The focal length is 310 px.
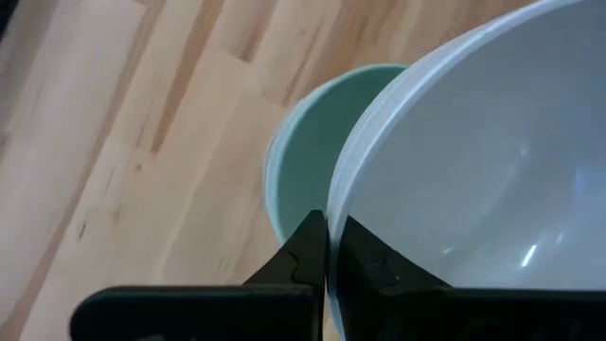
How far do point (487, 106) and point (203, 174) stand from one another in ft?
0.798

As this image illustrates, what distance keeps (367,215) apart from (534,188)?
0.258 ft

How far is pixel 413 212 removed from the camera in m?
0.126

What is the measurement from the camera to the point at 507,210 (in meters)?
0.135

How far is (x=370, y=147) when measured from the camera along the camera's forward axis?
3.30 inches

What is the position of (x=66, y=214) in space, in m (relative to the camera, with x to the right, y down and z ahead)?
(-0.210, 0.037, 0.267)

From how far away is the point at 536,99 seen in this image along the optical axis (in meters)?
0.116

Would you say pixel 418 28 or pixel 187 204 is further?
pixel 418 28

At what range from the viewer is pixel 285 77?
301 mm

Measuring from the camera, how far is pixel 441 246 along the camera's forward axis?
0.442 feet

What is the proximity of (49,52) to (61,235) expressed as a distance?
15.6 centimetres

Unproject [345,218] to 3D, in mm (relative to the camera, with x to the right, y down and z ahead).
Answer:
(11, 13, 87)

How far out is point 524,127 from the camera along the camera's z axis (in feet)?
0.401

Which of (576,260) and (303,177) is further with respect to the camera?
(303,177)

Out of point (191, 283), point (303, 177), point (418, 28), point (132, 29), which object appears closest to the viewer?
point (303, 177)

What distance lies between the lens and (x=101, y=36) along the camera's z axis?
26.2 centimetres

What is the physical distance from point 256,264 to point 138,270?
0.109 meters

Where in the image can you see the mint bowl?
(308,142)
